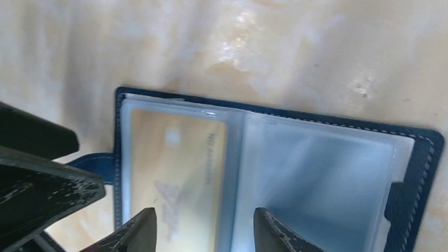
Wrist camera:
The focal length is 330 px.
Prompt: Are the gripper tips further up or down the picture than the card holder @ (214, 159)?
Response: Down.

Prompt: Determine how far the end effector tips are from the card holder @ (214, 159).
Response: Roughly 2.6 centimetres.

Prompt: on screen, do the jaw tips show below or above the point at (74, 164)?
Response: Below.

